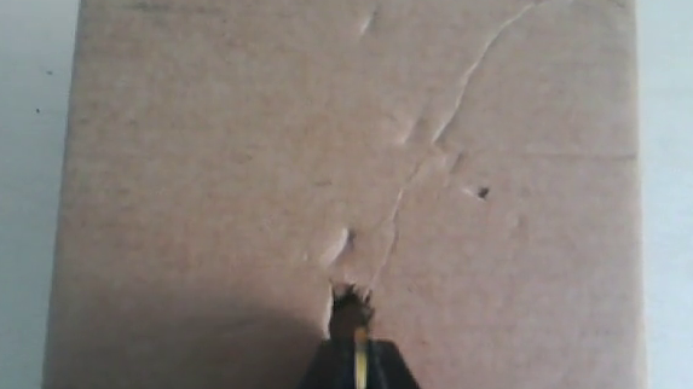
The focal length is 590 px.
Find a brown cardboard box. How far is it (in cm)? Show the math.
Location: (410, 132)
Edges: (57, 252), (637, 252)
Size in the image = 637 − 57 = 580 px
Actual size ≈ 13.0 cm
Depth = focal length × actual size ÷ size in the image = 590 × 13.0 ÷ 580 = 13.2 cm
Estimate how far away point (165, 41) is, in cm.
13.8
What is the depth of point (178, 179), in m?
0.134
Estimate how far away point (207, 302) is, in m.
0.132
